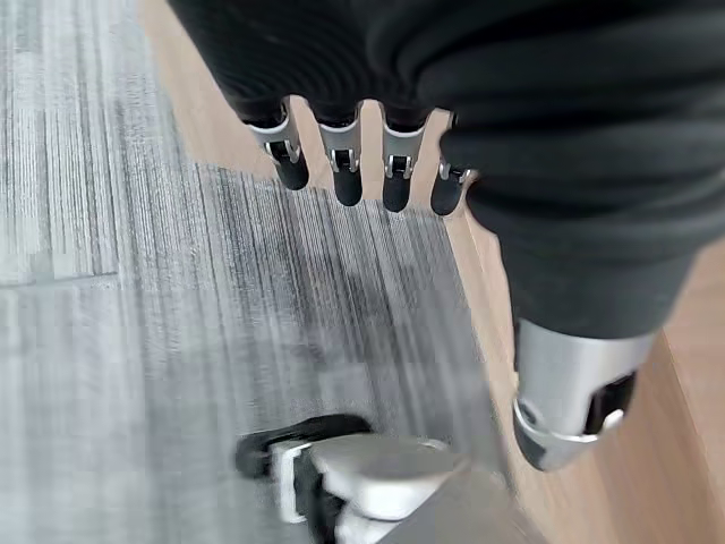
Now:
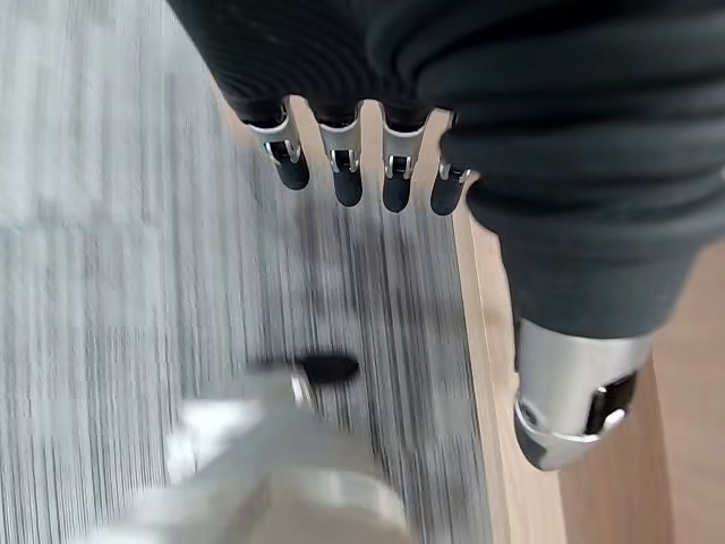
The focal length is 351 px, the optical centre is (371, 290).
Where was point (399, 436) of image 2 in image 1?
hidden
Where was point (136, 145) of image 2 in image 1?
[80, 185]
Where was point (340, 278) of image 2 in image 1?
[337, 313]
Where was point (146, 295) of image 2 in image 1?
[103, 363]
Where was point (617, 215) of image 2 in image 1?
on the gripper
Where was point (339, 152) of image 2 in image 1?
on the gripper
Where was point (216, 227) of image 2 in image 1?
[186, 270]
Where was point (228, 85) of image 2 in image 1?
on the gripper
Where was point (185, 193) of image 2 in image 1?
[144, 234]
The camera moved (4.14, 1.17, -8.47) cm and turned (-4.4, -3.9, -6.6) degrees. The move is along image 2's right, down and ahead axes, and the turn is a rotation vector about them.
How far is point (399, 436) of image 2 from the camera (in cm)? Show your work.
Match in image 1: hidden, so can't triangulate
Depth by eye ≈ 63.6 cm
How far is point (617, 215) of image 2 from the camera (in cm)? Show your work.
Match in image 1: it moves with the camera, so can't triangulate
Depth by eye ≈ 4.7 cm
